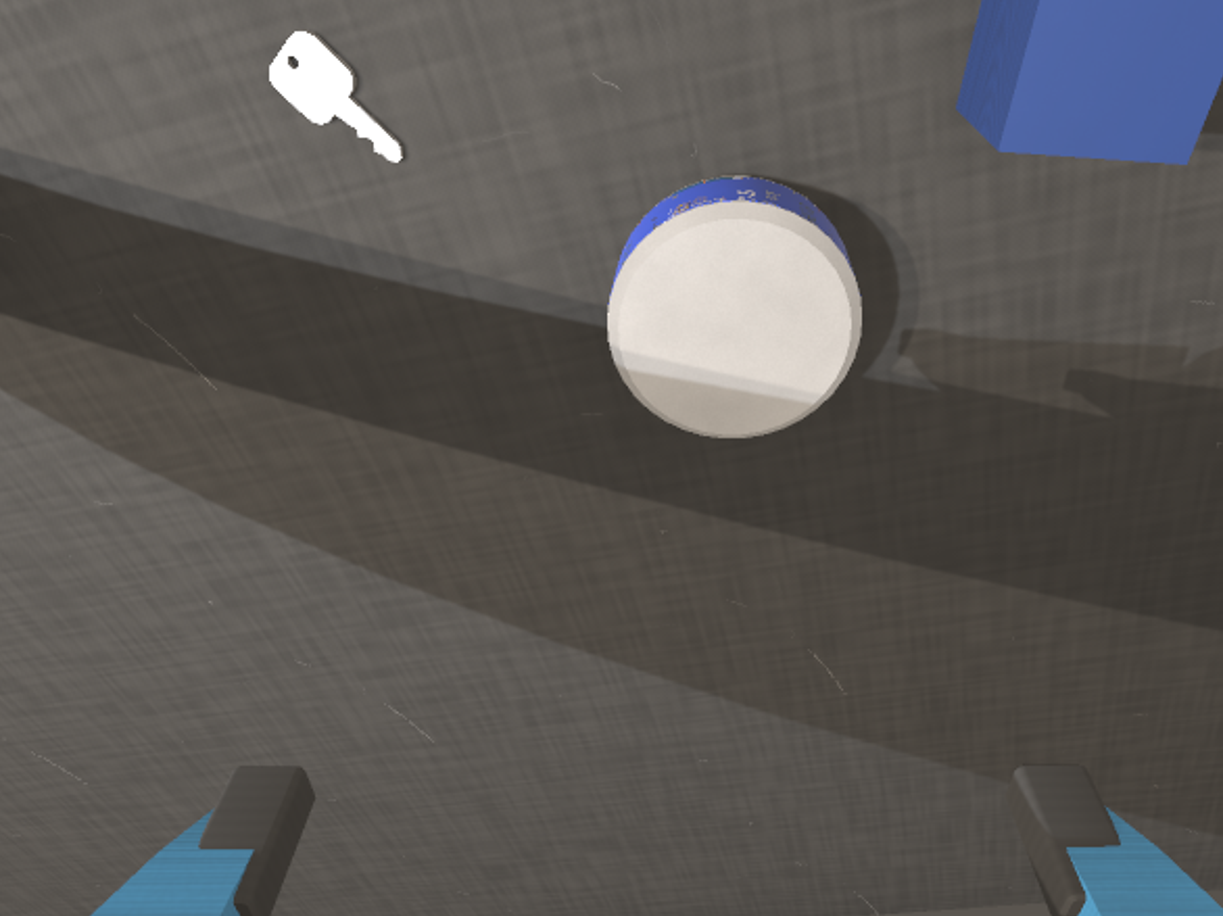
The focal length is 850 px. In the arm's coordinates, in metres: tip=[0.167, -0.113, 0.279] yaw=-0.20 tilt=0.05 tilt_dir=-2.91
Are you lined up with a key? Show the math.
Key: pixel (326, 90)
Where the gripper would land: (692, 266)
Gap right in the picture ≈ -0.118 m
Gap up in the picture ≈ 0.042 m
Picture right, in the arm's axes = (cos(yaw), sin(yaw)) = (cos(-0.20), sin(-0.20)) = (0.980, -0.199)
Picture up, in the arm's axes = (-sin(yaw), cos(yaw)) = (0.199, 0.980)
Move = gap right * picture right + gap up * picture up = -0.118 * (0.980, -0.199) + 0.042 * (0.199, 0.980) = (-0.107, 0.065) m
New position = tip + move = (0.167, -0.113) + (-0.107, 0.065) = (0.060, -0.048) m
Length of the move = sqrt((-0.107)^2 + 0.065^2) = 0.125 m
Lined up (within 0.02 m)? 0.125 >= 0.02, so no
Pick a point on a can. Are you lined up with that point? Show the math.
Can: pixel (733, 307)
Where the gripper would land: (692, 266)
Gap right in the picture ≈ 0.014 m
Gap up in the picture ≈ -0.013 m
Picture right, in the arm's axes = (cos(yaw), sin(yaw)) = (cos(-0.20), sin(-0.20)) = (0.980, -0.199)
Picture up, in the arm's axes = (-sin(yaw), cos(yaw)) = (0.199, 0.980)
Move = gap right * picture right + gap up * picture up = 0.014 * (0.980, -0.199) + (-0.013) * (0.199, 0.980) = (0.011, -0.016) m
New position = tip + move = (0.167, -0.113) + (0.011, -0.016) = (0.178, -0.129) m
Length of the move = sqrt(0.011^2 + (-0.016)^2) = 0.019 m
Lined up (within 0.02 m)? 0.019 < 0.02, so yes
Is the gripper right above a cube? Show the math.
Cube: pixel (1105, 53)
Where the gripper would land: (692, 266)
Gap right in the picture ≈ 0.103 m
Gap up in the picture ≈ 0.063 m
Picture right, in the arm's axes = (cos(yaw), sin(yaw)) = (cos(-0.20), sin(-0.20)) = (0.980, -0.199)
Picture up, in the arm's axes = (-sin(yaw), cos(yaw)) = (0.199, 0.980)
Move = gap right * picture right + gap up * picture up = 0.103 * (0.980, -0.199) + 0.063 * (0.199, 0.980) = (0.113, 0.041) m
New position = tip + move = (0.167, -0.113) + (0.113, 0.041) = (0.280, -0.072) m
Length of the move = sqrt(0.113^2 + 0.041^2) = 0.120 m
Lined up (within 0.02 m)? 0.120 >= 0.02, so no
